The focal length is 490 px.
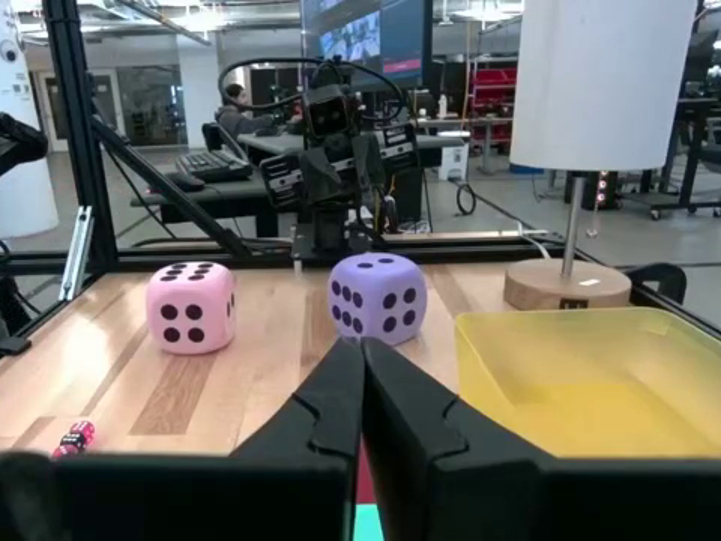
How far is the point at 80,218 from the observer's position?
686 mm

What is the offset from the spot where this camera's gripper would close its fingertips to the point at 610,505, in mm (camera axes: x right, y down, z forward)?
(18, -2, -72)

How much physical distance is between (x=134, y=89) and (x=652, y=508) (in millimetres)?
5097

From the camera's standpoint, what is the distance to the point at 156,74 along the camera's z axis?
438.7cm

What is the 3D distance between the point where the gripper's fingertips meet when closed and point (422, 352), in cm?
41.0

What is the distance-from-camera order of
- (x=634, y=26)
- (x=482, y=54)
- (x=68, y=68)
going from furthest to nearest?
(x=482, y=54)
(x=68, y=68)
(x=634, y=26)

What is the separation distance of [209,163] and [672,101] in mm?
1013

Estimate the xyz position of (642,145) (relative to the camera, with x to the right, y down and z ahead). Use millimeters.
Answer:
(275, -123, 508)

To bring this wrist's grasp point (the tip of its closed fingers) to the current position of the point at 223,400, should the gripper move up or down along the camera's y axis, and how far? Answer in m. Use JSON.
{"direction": "down", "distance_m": 0.096}

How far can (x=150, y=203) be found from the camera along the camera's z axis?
833 millimetres

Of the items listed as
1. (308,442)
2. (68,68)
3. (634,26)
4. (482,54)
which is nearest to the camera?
(308,442)

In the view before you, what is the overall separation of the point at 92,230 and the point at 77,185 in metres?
0.069

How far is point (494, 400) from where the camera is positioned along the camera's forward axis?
0.376 m

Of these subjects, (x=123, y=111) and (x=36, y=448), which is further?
(x=123, y=111)

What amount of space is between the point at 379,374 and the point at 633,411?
0.411 meters

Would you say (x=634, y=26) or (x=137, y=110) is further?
(x=137, y=110)

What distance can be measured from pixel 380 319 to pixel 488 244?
1.267ft

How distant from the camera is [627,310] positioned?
0.434 m

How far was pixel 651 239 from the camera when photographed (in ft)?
12.198

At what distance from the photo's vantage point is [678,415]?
0.415 m

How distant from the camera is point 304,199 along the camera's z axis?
60.0cm

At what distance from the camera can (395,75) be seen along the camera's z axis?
1.068 m

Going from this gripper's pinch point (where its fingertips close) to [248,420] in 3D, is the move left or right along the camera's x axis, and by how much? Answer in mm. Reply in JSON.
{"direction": "left", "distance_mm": 93}

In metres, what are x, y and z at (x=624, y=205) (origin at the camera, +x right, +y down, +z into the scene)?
(2.411, -0.602, 4.744)

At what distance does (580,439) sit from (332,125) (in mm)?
399

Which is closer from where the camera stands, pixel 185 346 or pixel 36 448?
pixel 36 448

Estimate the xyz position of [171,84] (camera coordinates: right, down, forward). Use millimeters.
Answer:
(-1772, -1742, 4446)
